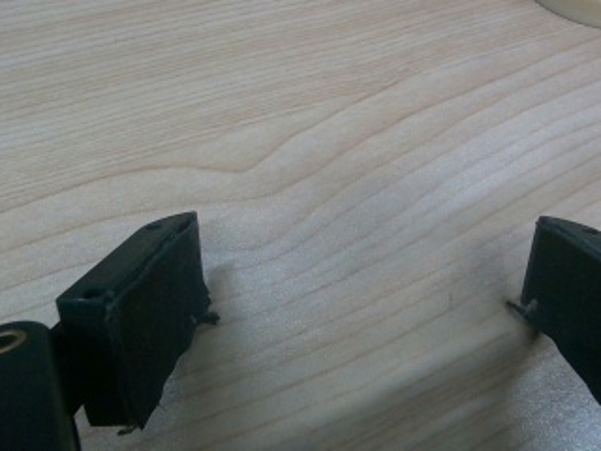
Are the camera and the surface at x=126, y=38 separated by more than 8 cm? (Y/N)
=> Y
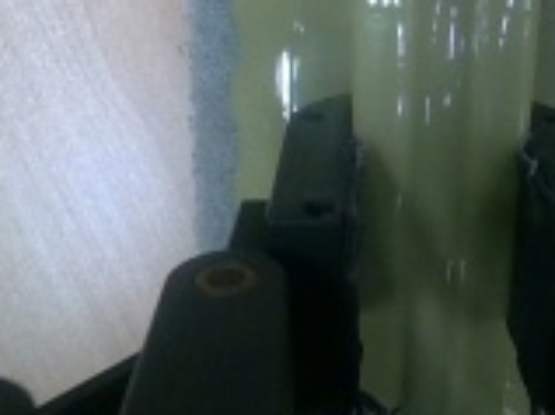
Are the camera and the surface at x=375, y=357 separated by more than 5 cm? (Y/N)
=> Y
